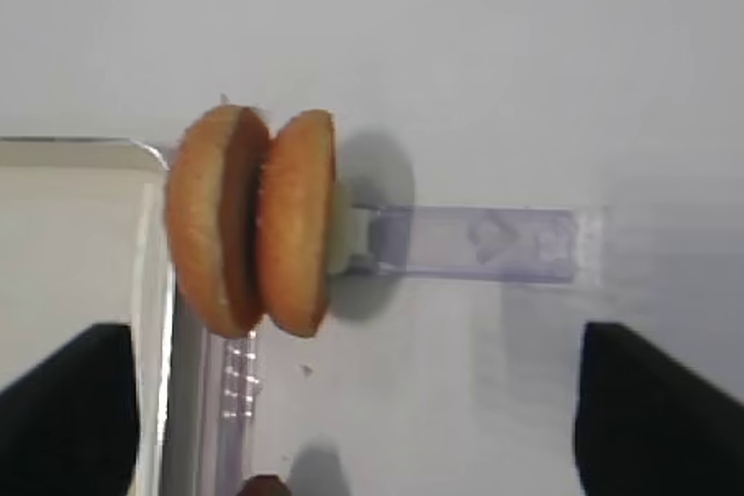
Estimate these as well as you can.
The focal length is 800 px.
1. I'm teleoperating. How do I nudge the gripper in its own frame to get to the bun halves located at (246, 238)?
4.1 cm to the left, 5.2 cm down, 17.1 cm forward
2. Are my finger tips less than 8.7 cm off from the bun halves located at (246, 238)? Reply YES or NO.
NO
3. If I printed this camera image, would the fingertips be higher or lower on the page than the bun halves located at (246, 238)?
lower
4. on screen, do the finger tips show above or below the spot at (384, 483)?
above
